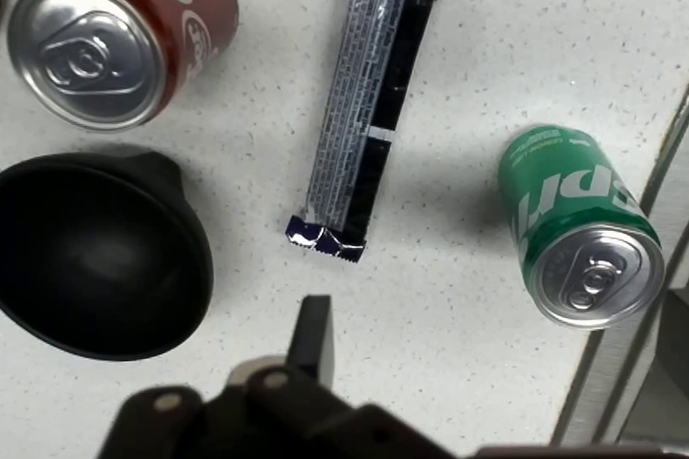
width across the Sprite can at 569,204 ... 51 mm
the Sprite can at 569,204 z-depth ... 247 mm
